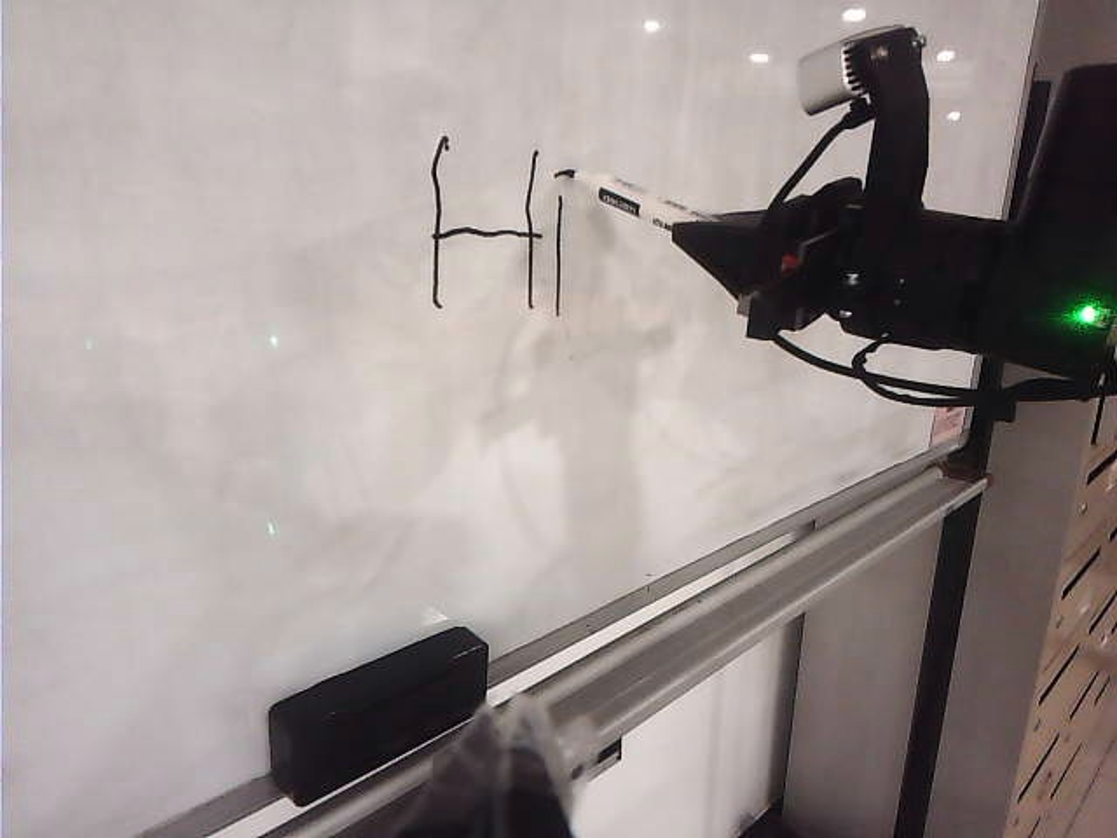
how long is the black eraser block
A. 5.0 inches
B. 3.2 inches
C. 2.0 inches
A.
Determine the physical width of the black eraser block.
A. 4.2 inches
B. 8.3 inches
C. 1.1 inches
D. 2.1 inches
D.
